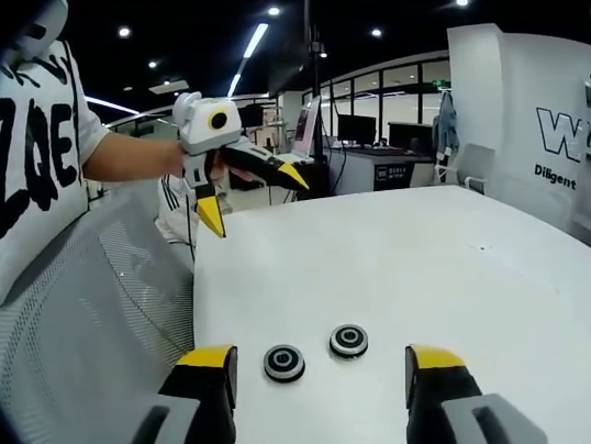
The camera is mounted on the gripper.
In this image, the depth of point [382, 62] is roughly 123.4 inches.
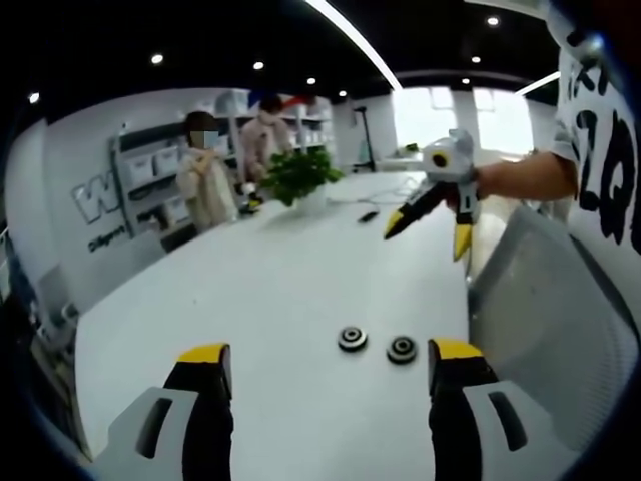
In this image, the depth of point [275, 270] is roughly 21.6 inches.
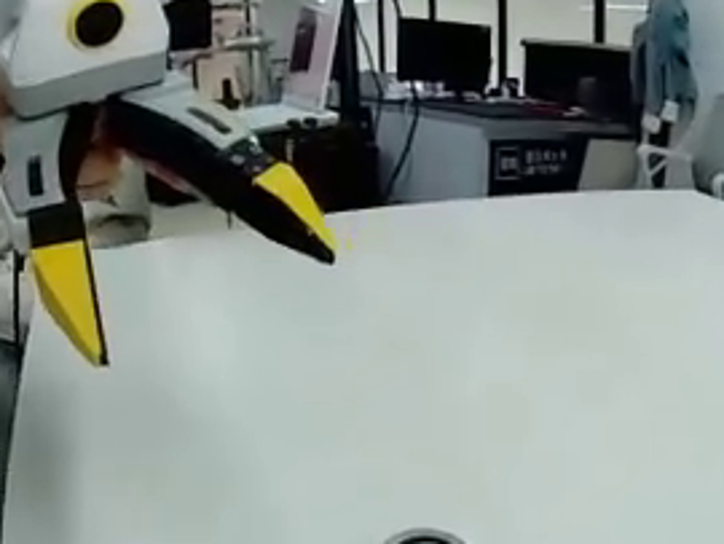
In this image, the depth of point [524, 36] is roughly 149.8 inches.
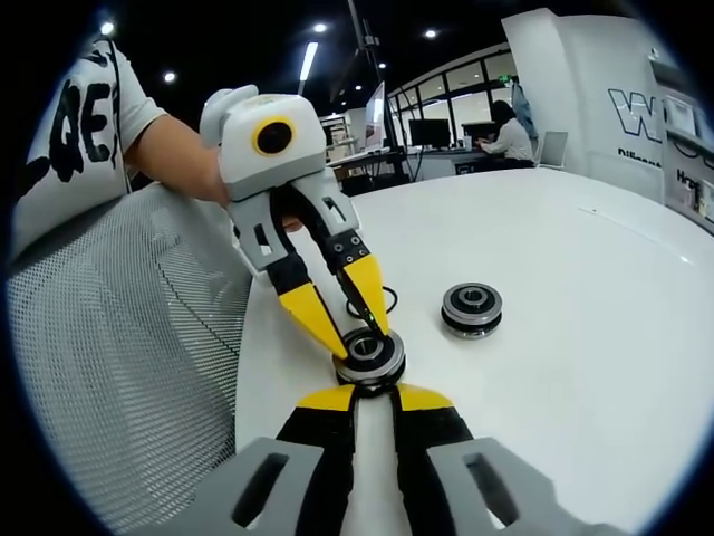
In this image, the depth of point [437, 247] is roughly 10.6 inches.
